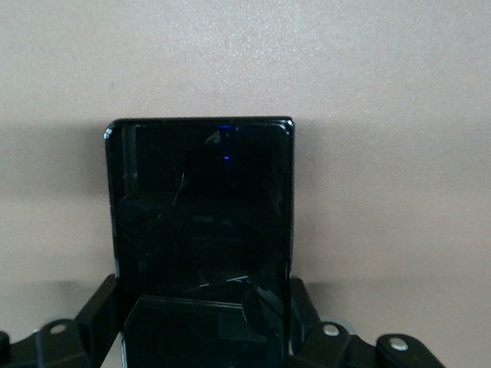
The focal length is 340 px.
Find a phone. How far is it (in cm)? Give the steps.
Position in the image: (201, 187)
Edges: (114, 242), (291, 242)
Apparent span = 291 - 114 = 177 px
Physical span ≈ 6.8 cm
Distance = focal length × physical span / apparent span = 340 × 6.8 / 177 = 13.1 cm
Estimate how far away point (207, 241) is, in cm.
12.8
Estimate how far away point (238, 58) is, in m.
0.128
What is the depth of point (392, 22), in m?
0.127
